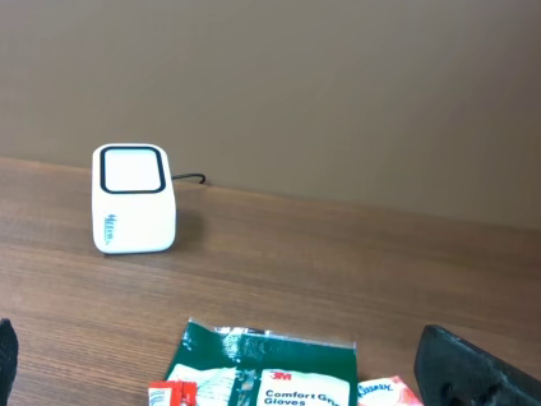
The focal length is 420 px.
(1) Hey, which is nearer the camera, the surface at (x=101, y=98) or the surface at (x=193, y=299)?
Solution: The surface at (x=193, y=299)
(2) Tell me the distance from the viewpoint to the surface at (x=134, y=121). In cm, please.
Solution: ~60.8 centimetres
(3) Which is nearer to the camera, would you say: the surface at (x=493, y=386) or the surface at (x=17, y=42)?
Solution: The surface at (x=493, y=386)
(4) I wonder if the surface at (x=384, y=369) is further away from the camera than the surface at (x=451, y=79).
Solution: No
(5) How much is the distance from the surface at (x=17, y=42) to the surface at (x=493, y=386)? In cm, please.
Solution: ~68.9 centimetres
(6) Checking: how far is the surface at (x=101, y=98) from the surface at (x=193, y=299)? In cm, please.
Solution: ~36.7 centimetres
